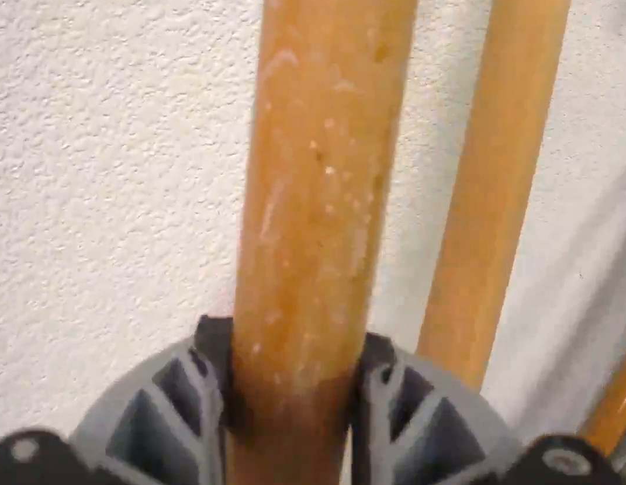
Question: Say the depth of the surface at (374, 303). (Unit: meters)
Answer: 0.368 meters

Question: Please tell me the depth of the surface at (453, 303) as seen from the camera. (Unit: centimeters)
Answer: 23.0 centimeters

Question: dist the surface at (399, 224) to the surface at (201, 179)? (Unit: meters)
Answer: 0.134 meters

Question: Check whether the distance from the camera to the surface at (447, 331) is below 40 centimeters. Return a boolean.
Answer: True

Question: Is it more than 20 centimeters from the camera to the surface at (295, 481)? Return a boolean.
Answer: False

